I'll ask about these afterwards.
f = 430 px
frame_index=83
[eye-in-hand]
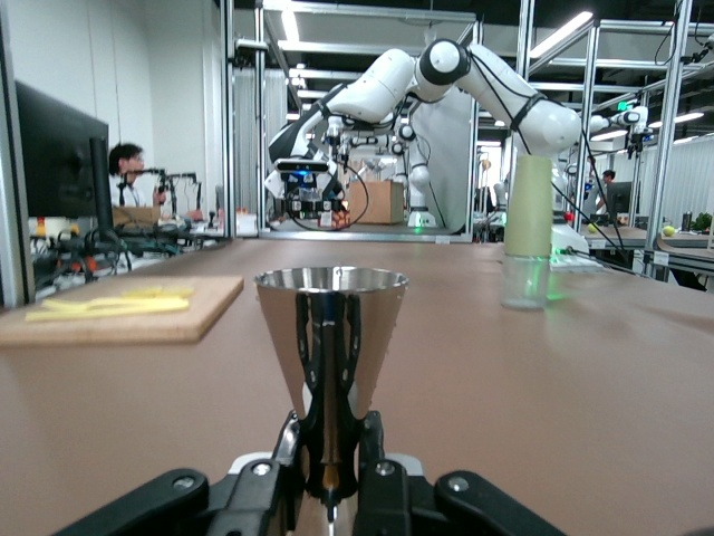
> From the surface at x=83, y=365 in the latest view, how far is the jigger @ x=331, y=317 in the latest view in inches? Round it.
16 inches.
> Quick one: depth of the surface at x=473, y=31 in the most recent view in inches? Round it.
88 inches.
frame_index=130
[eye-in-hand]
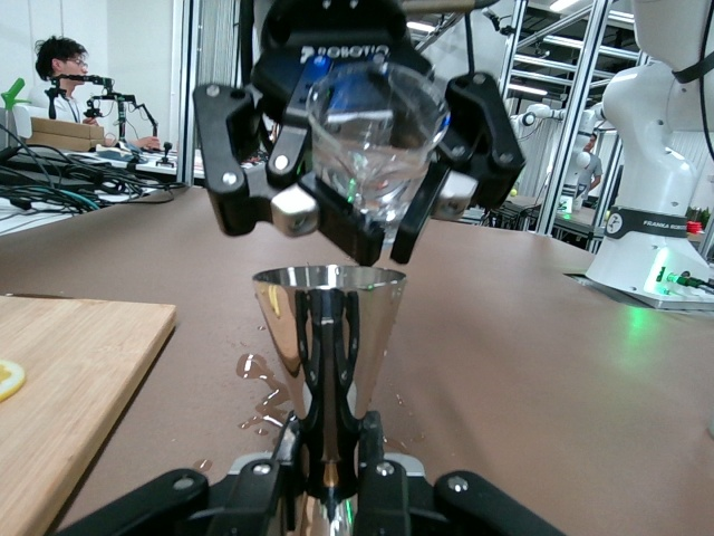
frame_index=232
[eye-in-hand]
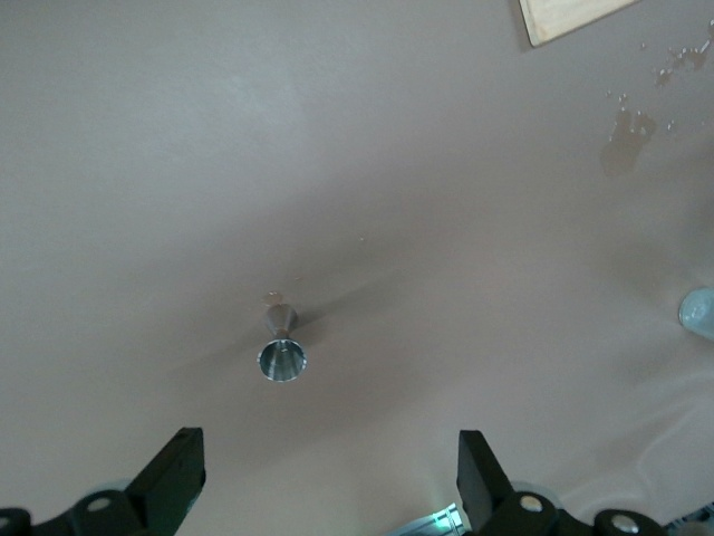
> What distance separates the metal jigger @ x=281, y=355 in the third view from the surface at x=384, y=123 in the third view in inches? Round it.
11 inches.
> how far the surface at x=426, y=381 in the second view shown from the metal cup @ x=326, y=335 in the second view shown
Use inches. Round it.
11 inches.
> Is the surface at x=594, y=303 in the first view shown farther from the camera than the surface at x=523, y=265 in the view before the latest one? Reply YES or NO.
NO.
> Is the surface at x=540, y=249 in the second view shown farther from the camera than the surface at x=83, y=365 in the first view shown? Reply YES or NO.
YES.
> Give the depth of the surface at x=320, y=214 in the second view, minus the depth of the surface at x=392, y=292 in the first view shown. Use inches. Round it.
3 inches.
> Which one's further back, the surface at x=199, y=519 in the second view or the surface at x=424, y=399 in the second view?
The surface at x=424, y=399 in the second view.
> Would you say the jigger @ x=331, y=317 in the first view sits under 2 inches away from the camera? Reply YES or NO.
NO.
